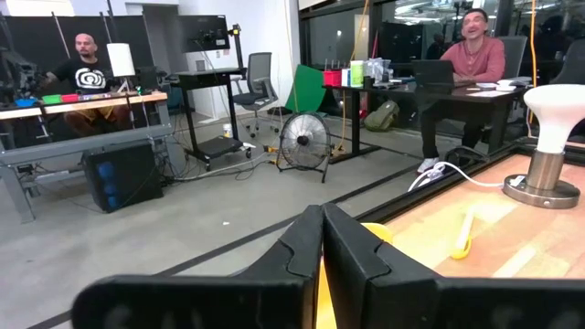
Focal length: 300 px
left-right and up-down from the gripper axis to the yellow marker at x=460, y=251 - right: 19.3 centimeters, down: 16.7 centimeters
